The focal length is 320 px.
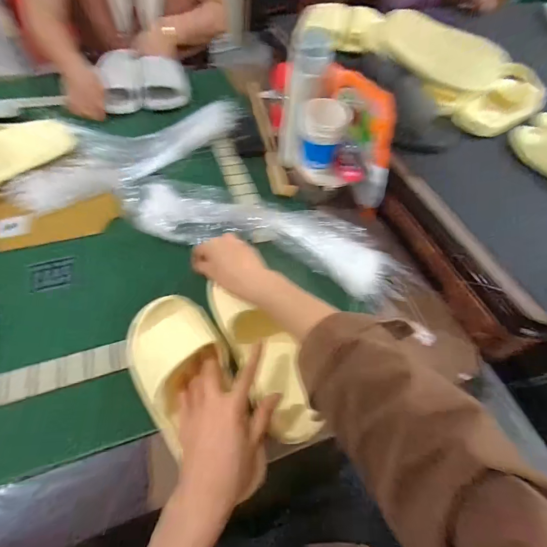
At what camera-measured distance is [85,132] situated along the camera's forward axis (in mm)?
660

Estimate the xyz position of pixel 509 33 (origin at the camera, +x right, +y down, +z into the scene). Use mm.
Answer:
(963, -981, 1296)

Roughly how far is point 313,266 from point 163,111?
0.59 m

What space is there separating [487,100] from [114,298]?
31.86 inches

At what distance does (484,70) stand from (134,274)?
29.49 inches

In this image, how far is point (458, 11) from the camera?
1.03 metres

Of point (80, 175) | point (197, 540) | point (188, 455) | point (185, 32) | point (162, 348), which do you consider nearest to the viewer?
point (197, 540)

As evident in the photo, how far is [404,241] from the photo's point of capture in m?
0.57

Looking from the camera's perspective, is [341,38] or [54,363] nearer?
[54,363]

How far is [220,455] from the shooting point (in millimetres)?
290

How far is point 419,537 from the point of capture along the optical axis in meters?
0.21

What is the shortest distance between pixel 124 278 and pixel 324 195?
0.37 m

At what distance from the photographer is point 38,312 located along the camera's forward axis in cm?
45.4

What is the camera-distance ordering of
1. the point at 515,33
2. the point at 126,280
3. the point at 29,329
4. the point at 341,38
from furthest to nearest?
the point at 515,33 > the point at 341,38 > the point at 126,280 > the point at 29,329

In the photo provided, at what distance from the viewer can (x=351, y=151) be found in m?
0.53

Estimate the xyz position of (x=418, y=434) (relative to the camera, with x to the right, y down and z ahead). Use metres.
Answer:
(0.104, 0.116, 0.229)

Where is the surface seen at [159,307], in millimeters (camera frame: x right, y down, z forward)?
(-147, 45, 412)

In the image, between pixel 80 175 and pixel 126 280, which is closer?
pixel 126 280

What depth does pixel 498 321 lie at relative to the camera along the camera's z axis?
0.44m

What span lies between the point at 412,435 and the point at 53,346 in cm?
46.4

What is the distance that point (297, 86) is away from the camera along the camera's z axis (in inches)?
22.53

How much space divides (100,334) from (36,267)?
0.433ft
